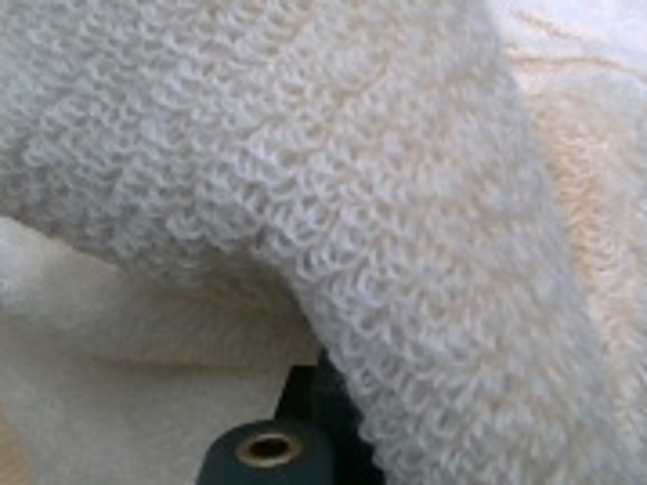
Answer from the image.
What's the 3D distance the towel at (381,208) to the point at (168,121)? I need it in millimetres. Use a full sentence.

The vector from the towel at (381,208) to the point at (168,121) has a length of 22 mm.

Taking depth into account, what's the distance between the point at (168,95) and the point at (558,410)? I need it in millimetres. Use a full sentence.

The point at (168,95) and the point at (558,410) are 46 mm apart.

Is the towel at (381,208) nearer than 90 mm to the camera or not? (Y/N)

Y.

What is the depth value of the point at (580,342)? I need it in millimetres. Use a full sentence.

The camera sees the point at (580,342) at a depth of 72 mm.

